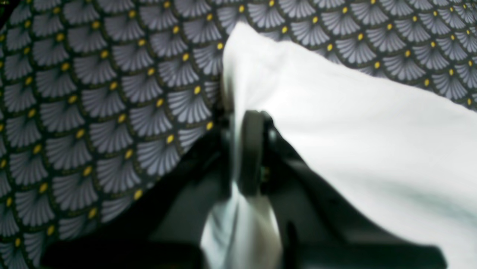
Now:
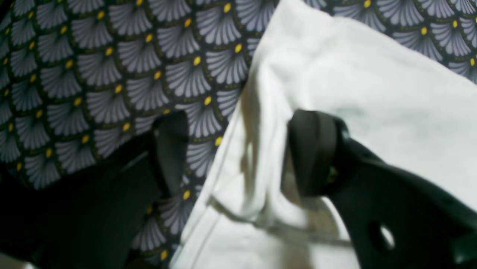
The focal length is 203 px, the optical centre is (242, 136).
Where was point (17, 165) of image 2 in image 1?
out of view
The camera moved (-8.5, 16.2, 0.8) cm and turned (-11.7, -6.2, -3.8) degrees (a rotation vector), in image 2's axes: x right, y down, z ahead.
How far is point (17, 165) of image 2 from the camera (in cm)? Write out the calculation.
Match in image 1: out of view, so can't triangulate
Estimated depth ≈ 13.5 cm
